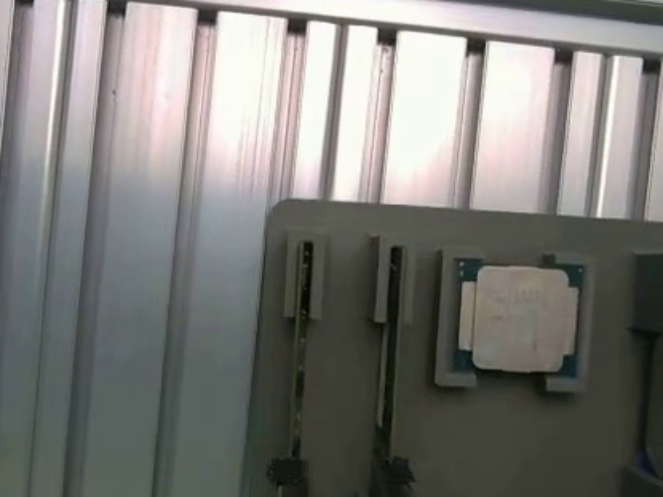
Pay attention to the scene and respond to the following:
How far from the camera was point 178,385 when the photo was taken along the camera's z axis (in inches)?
10.65

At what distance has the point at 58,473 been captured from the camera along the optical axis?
264 mm

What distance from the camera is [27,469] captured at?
263 millimetres

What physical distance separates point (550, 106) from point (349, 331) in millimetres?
136

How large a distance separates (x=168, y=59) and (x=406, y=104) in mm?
107

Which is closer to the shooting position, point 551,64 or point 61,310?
point 61,310

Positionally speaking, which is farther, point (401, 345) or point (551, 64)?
point (551, 64)

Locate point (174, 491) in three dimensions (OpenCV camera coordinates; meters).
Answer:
(-0.069, 0.107, 0.268)

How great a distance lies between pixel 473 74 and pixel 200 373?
180mm

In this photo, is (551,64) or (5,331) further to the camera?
(551,64)

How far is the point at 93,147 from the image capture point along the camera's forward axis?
27.5 cm

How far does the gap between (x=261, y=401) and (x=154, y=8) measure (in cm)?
17.9

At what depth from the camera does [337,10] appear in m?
0.284

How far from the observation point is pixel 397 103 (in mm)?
285

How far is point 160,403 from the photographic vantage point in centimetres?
26.9

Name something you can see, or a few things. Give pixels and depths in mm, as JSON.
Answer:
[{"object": "ram", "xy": [385, 353], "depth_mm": 263}, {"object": "gray holder", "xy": [510, 457], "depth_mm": 271}, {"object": "square processor chip", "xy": [518, 317], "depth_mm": 262}]

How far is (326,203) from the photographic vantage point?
0.896ft

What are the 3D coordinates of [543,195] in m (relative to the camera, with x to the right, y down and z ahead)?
(0.095, -0.023, 0.288)
